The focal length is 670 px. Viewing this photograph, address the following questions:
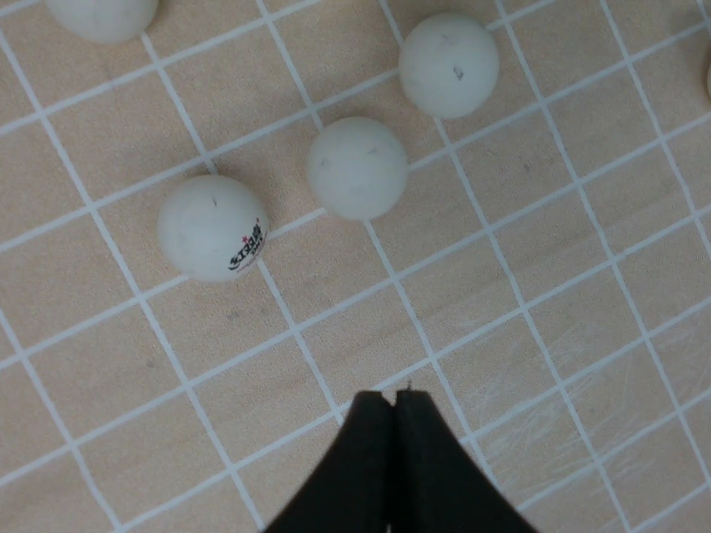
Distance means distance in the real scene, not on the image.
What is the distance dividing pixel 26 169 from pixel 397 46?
0.156m

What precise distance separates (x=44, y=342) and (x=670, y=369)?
0.272 m

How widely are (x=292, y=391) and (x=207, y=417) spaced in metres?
0.035

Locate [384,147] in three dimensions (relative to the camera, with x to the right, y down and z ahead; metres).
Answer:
(0.011, -0.044, 0.248)

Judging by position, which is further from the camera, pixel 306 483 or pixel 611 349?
pixel 611 349

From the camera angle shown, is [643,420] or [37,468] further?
[643,420]

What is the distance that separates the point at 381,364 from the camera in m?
0.285

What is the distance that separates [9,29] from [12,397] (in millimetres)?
139

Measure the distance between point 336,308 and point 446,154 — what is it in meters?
0.082

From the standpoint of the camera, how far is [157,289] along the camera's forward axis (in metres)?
0.268

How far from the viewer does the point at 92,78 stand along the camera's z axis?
26.5 centimetres

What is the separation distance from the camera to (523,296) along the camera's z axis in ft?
0.975

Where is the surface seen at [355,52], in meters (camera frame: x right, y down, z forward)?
(0.000, -0.090, 0.284)

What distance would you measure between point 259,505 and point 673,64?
272 millimetres

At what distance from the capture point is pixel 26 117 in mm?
260

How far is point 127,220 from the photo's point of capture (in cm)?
26.7

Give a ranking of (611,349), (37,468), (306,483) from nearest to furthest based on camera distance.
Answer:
(306,483) < (37,468) < (611,349)

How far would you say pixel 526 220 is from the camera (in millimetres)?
297

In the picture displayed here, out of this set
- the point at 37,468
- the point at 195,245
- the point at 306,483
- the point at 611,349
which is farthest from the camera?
the point at 611,349

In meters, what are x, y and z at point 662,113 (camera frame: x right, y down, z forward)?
(0.143, -0.071, 0.310)

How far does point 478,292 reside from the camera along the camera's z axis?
0.293 m

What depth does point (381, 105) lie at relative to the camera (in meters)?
0.285

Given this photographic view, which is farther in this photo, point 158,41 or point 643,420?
point 643,420
